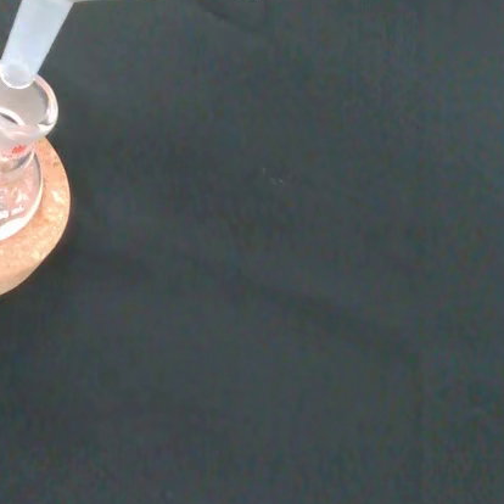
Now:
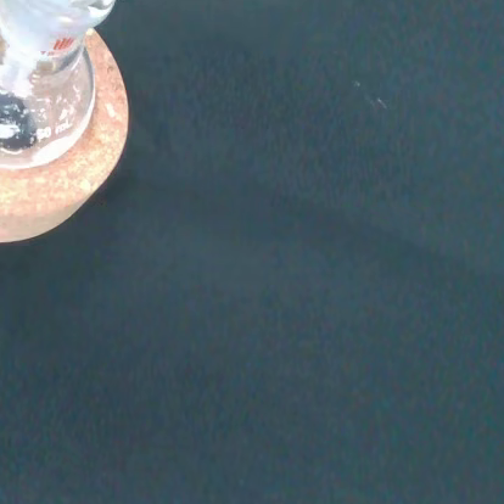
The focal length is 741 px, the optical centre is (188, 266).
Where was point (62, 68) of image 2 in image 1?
[18, 167]
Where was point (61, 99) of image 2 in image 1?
[16, 189]
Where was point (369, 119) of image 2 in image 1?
[273, 196]
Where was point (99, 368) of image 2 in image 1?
[49, 402]
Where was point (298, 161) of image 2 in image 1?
[214, 231]
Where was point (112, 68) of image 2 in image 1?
[57, 164]
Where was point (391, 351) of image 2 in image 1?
[294, 385]
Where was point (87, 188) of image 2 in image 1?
[37, 257]
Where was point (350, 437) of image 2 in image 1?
[259, 456]
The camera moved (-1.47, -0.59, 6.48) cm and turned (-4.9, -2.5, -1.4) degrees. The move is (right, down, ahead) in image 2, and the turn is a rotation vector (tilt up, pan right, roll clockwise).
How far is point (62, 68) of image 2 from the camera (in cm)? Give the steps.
In image 1: (18, 167)
Lens distortion: small
Corrected for the turn = (18, 167) rotated by (4.9, 2.5, 1.4) degrees = (53, 99)
Disparity in y = 99 - 68 = 31 px
Pixels from centre = 99 - 266 = -167 px
Depth = (focal length * move down - pixels from centre * move ahead) / disparity = (741 * (-0.59) - (-167) * 6.48) / 31 = (-437.19 - (-1082.16)) / 31 = 644.97 / 31 = 20.8 cm
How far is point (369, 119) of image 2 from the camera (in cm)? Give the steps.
In image 1: (273, 196)
Lens distortion: small
Corrected for the turn = (273, 196) rotated by (4.9, 2.5, 1.4) degrees = (310, 133)
Disparity in x = 310 - 369 = -59 px
Pixels from centre = 310 - 188 = 122 px
Depth = (focal length * move right - pixels from centre * move ahead) / disparity = (741 * (-1.47) - 122 * 6.48) / (-59) = (-1089.27 - 790.56) / (-59) = -1879.83 / (-59) = 31.9 cm
